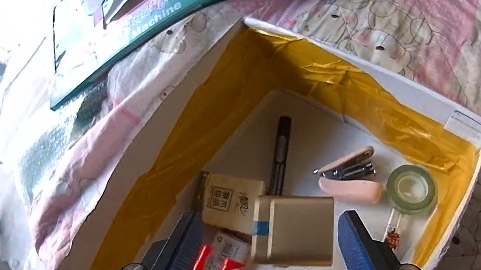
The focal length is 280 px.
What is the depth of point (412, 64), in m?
0.30
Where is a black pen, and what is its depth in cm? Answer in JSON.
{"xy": [281, 156], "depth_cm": 29.3}
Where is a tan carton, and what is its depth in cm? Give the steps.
Pixel: (233, 201)
Endpoints: (224, 228), (236, 176)
Span in pixels = √((236 − 224)² + (228 − 176)²) = 53 px
True span ≈ 5.3 cm
Depth = focal length × true span ÷ span in pixels = 280 × 5.3 ÷ 53 = 28.0 cm
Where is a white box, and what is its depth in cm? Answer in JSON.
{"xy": [460, 126], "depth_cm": 15.6}
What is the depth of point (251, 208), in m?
0.27
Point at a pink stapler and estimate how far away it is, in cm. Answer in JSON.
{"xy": [351, 178], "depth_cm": 25.2}
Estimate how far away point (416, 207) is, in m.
0.23
